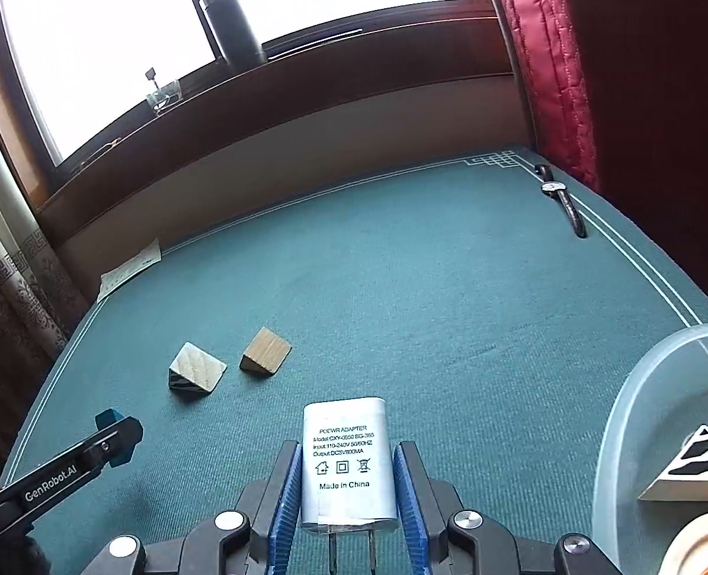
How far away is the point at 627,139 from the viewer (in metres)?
0.309

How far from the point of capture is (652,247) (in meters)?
0.254

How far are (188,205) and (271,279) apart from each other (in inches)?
14.13

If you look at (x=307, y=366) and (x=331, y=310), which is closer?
(x=307, y=366)

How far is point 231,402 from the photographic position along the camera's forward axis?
0.823 ft

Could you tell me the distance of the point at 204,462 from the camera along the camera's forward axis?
0.211 m

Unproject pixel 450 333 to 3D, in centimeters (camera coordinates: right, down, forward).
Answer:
(6.6, 3.1, 24.4)

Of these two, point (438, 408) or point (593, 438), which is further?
point (438, 408)

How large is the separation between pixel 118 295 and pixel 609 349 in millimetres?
643

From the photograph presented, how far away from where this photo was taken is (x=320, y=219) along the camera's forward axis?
1.536 feet

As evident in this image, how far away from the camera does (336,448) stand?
4.15 inches

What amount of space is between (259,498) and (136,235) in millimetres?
721

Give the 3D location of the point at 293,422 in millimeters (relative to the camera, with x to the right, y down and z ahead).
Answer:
(-39, 85, 220)

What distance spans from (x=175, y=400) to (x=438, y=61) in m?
0.594

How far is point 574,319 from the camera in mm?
220

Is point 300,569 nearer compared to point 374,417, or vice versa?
point 374,417

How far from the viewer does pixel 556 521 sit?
124 millimetres
